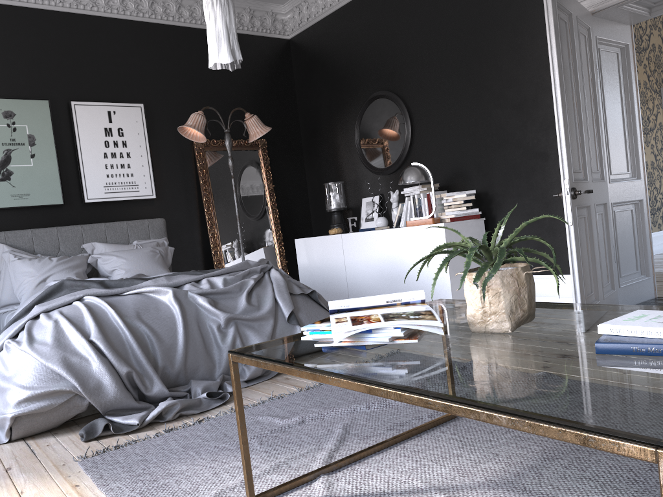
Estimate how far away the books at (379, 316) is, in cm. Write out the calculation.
Edges: (330, 320), (436, 311)
Real size ≈ 33.1 cm
Size in pixels = sqrt((436 - 330)^2 + (320 - 311)^2) = 106 px
Focal length ≈ 570 px
Depth = focal length * real size / size in pixels = 570 * 33.1 / 106 = 178.0 cm
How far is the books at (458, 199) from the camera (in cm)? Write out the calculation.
Edges: (441, 201), (475, 198)
Real size ≈ 31.6 cm
Size in pixels = sqrt((475 - 441)^2 + (201 - 198)^2) = 34 px
Depth = focal length * real size / size in pixels = 570 * 31.6 / 34 = 529.8 cm
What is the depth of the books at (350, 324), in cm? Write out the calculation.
Edges: (301, 327), (396, 321)
Real size ≈ 30.8 cm
Size in pixels = sqrt((396 - 301)^2 + (327 - 321)^2) = 95 px
Depth = focal length * real size / size in pixels = 570 * 30.8 / 95 = 184.8 cm
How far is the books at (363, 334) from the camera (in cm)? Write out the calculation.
Edges: (303, 335), (406, 331)
Real size ≈ 32.9 cm
Size in pixels = sqrt((406 - 303)^2 + (335 - 331)^2) = 103 px
Depth = focal length * real size / size in pixels = 570 * 32.9 / 103 = 182.1 cm
